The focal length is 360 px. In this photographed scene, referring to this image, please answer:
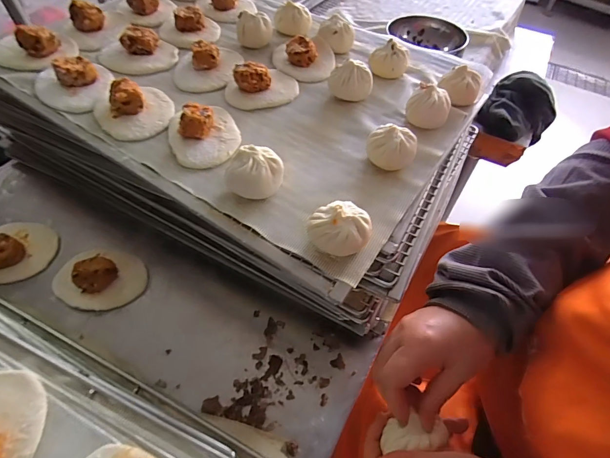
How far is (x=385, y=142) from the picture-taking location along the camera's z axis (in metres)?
0.388

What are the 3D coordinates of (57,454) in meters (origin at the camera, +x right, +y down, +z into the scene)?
(-0.172, 0.159, 0.275)

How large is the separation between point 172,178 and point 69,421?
228 mm

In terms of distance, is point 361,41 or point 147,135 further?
point 361,41

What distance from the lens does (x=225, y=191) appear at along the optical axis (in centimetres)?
38.3

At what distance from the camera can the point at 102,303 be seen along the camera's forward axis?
453 mm

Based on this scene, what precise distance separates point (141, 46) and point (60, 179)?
0.222 meters

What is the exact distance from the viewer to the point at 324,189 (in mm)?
391

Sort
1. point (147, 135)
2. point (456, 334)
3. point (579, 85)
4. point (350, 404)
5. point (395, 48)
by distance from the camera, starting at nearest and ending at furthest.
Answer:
point (456, 334)
point (350, 404)
point (147, 135)
point (395, 48)
point (579, 85)

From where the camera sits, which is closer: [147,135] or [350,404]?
[350,404]

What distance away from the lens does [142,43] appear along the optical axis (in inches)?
20.74

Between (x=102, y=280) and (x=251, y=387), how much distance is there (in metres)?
0.218

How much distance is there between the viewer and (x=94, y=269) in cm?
44.2

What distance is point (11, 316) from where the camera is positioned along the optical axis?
0.403m

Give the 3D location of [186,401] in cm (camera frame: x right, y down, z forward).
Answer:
(-12.1, 18.0, 39.3)

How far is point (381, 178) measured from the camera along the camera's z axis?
402mm

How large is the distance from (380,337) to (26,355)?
0.338 metres

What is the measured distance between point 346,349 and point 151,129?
0.341m

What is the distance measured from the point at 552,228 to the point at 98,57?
23.96 inches

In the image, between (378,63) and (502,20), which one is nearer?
(378,63)

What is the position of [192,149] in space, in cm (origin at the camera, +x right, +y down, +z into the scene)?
(-12.2, -8.8, 41.7)

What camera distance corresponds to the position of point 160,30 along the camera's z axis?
0.584 meters

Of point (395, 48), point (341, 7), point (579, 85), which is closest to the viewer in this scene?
point (395, 48)
